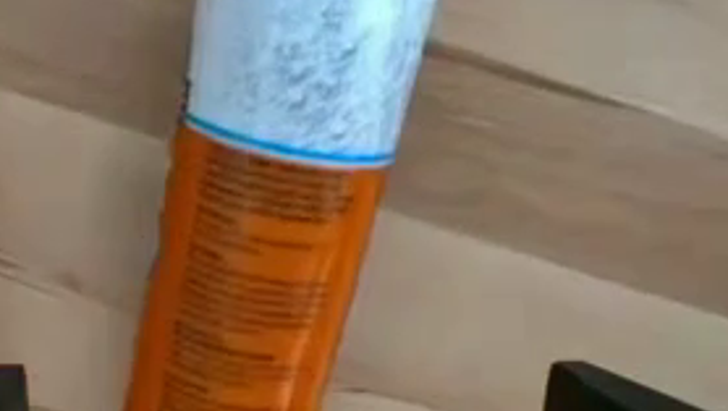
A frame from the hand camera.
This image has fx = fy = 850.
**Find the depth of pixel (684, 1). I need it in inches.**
About 8.1 in.

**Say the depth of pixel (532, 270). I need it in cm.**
About 22.5 cm.

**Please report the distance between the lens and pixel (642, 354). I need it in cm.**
About 23.6 cm.

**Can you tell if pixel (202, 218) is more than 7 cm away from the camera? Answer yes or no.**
Yes.

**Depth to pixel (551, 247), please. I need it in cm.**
About 22.3 cm.

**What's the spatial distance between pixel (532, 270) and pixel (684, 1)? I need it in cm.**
About 7.1 cm.

